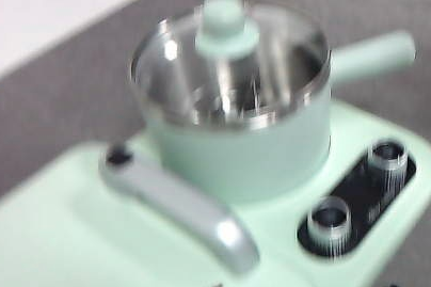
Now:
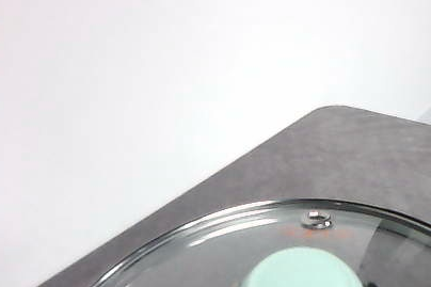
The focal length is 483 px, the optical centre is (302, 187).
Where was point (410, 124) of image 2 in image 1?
out of view
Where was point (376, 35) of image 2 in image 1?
out of view
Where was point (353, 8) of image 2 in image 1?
out of view
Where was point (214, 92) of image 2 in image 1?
out of view
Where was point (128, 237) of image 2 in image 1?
[129, 4]
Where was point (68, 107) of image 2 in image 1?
out of view
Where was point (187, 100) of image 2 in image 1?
out of view
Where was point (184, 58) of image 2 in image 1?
out of view
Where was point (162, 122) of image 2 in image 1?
out of view
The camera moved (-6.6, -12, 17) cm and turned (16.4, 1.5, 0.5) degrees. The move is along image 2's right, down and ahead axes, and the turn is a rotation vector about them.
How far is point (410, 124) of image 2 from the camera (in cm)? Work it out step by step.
In image 1: out of view, so can't triangulate
Depth by eye ≈ 84.7 cm
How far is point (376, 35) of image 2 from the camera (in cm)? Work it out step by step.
In image 1: out of view, so can't triangulate
Depth by eye ≈ 102.9 cm
